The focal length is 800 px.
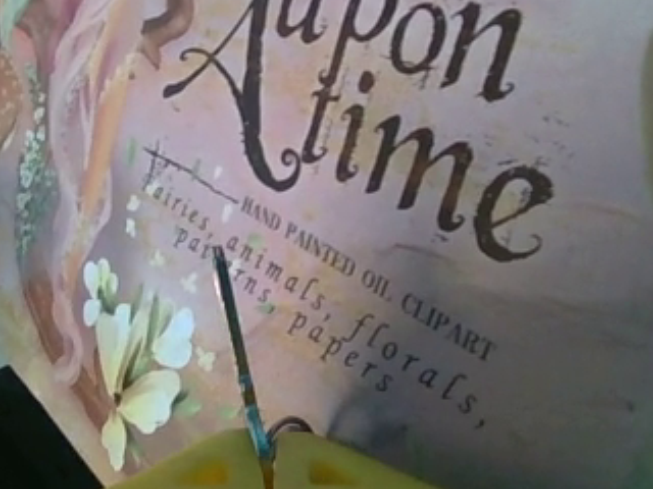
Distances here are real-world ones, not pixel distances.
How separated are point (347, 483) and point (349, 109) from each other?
0.048 metres

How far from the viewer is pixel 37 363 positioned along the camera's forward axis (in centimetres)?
15.9

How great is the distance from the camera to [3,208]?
0.173 metres

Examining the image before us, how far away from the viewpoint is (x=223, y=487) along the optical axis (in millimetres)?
79

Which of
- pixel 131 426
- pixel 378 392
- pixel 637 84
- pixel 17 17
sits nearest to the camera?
pixel 637 84

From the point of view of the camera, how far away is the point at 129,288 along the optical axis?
0.452 feet

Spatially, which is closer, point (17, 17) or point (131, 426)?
point (131, 426)

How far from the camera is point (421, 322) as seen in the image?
9.4 centimetres

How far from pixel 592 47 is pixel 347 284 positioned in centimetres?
4.2

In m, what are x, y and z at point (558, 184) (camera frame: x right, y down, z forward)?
(0.023, -0.006, 0.082)

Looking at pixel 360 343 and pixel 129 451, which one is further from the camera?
pixel 129 451

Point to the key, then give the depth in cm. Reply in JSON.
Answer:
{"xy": [239, 349], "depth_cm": 11.3}

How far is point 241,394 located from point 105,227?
0.167 feet

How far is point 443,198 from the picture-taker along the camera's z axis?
95 millimetres

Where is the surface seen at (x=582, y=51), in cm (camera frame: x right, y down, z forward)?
(2.5, -1.9, 8.1)

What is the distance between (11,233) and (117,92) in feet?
0.158

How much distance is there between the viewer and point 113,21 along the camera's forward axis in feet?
0.475

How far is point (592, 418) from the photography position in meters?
0.079
